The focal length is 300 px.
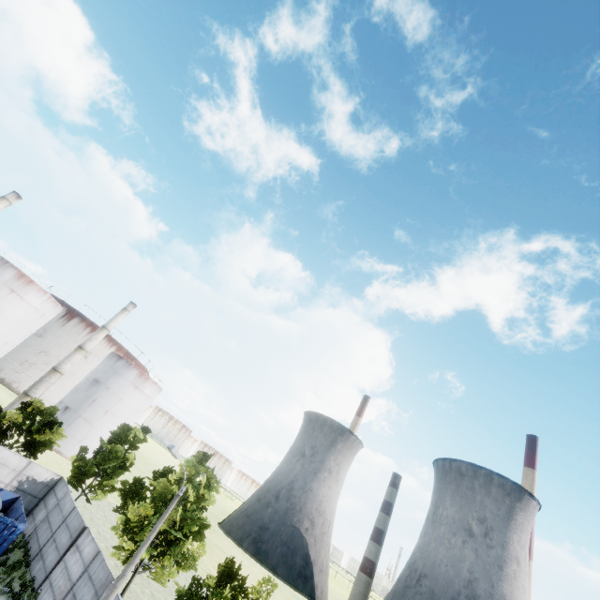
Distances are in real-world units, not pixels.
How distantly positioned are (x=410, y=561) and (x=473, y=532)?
16.9 metres

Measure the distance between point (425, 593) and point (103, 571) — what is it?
74081mm

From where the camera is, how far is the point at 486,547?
65.1 meters

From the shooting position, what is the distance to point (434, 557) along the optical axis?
220ft

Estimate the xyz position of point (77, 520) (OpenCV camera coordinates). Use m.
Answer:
(-15.46, 15.33, 20.83)

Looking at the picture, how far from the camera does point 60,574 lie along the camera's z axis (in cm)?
1830

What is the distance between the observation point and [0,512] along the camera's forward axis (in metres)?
21.1

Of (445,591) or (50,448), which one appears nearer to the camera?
(50,448)

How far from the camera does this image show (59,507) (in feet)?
75.1

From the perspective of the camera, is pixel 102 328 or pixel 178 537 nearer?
pixel 178 537

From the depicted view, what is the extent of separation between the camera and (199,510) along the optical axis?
20.0 metres

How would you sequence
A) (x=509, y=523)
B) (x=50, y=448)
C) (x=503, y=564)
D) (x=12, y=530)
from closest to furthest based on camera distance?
(x=12, y=530), (x=50, y=448), (x=503, y=564), (x=509, y=523)

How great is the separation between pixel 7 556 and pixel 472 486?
8628 centimetres

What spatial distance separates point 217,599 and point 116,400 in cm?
4980

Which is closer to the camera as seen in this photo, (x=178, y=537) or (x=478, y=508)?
(x=178, y=537)

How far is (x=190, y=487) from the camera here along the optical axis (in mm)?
20516

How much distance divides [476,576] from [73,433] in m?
83.0

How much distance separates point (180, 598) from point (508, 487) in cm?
8386

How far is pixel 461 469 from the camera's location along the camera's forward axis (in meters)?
76.6

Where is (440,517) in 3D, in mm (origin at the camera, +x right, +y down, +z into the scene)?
(34105, 53039, 73000)

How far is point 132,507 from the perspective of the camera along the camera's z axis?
18547 millimetres

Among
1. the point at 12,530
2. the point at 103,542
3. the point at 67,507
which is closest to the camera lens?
the point at 12,530

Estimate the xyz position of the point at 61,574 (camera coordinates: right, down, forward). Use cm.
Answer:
(-1451, 1668, 1825)
